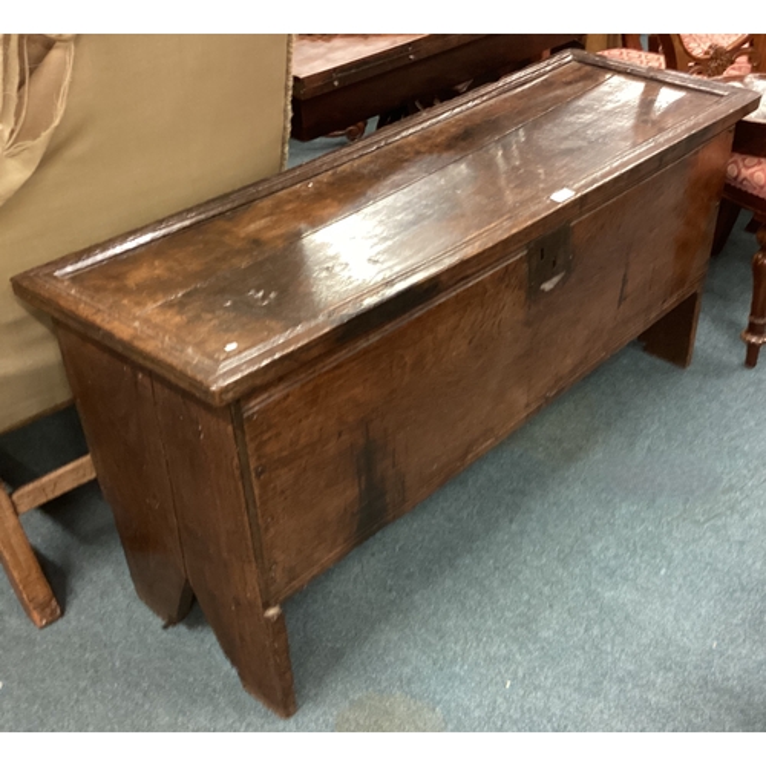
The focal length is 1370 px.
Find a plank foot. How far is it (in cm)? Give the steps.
Position in the image: (674, 333)
Endpoints: (659, 357), (700, 291)
Size in pixels = √((700 − 659)² + (357 − 291)²) = 78 px
Actual size ≈ 14.7 cm
Distance from the camera = focal length × actual size / size in pixels = 1370 × 14.7 / 78 = 258.2 cm
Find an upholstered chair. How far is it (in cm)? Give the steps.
Position in the image: (690, 52)
Endpoints: (599, 51), (759, 55)
Size in pixels = √((759 − 599)² + (55 − 51)²) = 160 px
Actual size ≈ 33.4 cm
Distance from the camera = focal length × actual size / size in pixels = 1370 × 33.4 / 160 = 286.0 cm
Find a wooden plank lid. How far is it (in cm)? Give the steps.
Position in the image: (376, 222)
Endpoints: (88, 333), (737, 88)
Size in pixels = √((737 − 88)² + (333 − 88)²) = 694 px
Actual size ≈ 97.9 cm
Distance from the camera = focal length × actual size / size in pixels = 1370 × 97.9 / 694 = 193.3 cm
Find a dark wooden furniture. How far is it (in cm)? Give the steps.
Position in the image: (376, 328)
Endpoints: (112, 500), (737, 89)
Size in pixels = √((737 − 112)² + (500 − 89)²) = 748 px
Actual size ≈ 104.8 cm
Distance from the camera = focal length × actual size / size in pixels = 1370 × 104.8 / 748 = 191.9 cm
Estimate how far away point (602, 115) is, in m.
2.234
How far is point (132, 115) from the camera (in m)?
1.877
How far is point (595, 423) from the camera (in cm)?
247.8
